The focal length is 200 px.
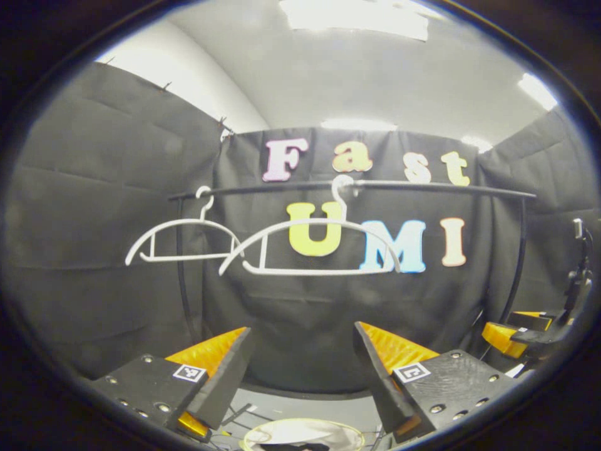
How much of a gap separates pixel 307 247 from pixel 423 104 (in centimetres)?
243.8

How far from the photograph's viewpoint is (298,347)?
86.4cm

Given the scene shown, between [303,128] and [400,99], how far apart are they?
167.5 cm

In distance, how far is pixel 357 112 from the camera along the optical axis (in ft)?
7.234

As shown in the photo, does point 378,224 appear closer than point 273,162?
Yes

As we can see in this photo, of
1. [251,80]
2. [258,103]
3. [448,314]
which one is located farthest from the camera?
[258,103]

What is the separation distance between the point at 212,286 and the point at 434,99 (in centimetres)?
301.0

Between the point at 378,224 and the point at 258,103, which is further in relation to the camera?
the point at 258,103

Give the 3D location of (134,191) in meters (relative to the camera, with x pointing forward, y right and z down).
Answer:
(0.689, -0.785, -0.184)

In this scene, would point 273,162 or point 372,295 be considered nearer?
point 372,295

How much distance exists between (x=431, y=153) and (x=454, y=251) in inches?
24.98

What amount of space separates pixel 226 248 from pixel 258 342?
0.621 m

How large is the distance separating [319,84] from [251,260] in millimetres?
2349

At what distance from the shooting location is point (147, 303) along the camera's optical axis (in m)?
0.702

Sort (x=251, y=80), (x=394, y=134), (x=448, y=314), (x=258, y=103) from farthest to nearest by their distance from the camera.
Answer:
1. (x=258, y=103)
2. (x=251, y=80)
3. (x=394, y=134)
4. (x=448, y=314)

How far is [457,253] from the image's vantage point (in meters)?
0.790

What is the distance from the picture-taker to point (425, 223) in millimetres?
872

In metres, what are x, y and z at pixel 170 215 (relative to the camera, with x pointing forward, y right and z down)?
(0.901, -0.690, -0.065)

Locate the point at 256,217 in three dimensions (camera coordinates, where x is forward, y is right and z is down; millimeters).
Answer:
(1084, -244, -53)

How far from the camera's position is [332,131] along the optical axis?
3.679 ft

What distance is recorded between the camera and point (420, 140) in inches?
36.81

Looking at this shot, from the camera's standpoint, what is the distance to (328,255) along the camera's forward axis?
95.6 centimetres

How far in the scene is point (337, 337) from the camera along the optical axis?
839 mm
